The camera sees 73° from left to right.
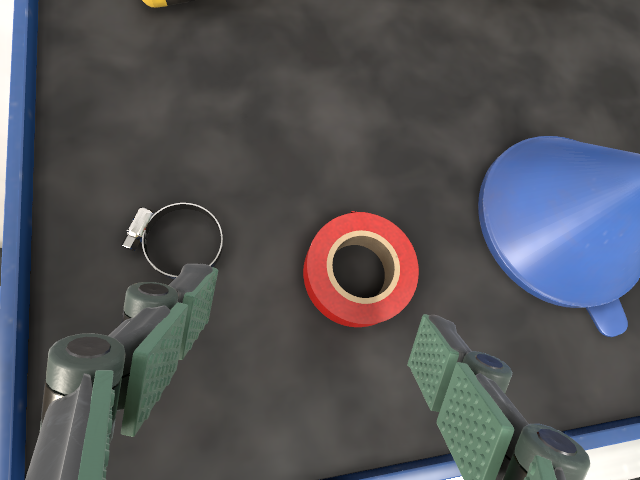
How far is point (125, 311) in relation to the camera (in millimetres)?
136

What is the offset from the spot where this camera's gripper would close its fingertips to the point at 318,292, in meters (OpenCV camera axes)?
(0.001, -0.009, 0.063)

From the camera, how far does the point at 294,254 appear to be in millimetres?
253

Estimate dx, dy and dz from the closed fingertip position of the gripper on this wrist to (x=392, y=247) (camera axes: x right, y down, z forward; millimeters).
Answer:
(42, -32, 75)

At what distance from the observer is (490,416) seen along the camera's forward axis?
0.118m

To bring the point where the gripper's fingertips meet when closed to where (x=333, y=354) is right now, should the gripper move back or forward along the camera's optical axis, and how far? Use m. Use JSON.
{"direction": "forward", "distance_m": 0.073}

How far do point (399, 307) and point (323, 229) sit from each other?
0.059m

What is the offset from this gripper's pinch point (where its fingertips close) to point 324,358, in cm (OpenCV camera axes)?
(0.4, 2.8, 7.2)

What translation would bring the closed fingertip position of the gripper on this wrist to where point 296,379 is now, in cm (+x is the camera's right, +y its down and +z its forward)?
(-1.1, 3.8, 6.7)

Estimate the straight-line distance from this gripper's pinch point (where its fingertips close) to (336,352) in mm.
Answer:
79

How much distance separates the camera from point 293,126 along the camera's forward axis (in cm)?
27.6

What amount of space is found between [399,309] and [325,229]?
0.193 ft

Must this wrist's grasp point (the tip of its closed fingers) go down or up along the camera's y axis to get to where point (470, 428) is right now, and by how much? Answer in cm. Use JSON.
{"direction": "down", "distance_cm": 1.9}

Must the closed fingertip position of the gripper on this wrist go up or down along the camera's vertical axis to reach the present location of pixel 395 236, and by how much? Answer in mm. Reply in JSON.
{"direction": "up", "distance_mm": 39}

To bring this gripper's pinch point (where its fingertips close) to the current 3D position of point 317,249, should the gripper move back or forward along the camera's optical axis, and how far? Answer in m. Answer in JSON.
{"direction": "forward", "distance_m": 0.069}

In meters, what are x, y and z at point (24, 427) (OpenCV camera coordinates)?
(-0.143, 0.091, 0.211)

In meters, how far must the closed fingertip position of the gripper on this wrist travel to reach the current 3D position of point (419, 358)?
0.044

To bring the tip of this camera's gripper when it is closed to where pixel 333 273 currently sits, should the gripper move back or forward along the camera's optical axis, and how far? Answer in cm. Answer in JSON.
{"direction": "forward", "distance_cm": 6.7}

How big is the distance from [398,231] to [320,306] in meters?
0.061

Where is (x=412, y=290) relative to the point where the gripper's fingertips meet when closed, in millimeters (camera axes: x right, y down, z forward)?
(52, -9, 70)
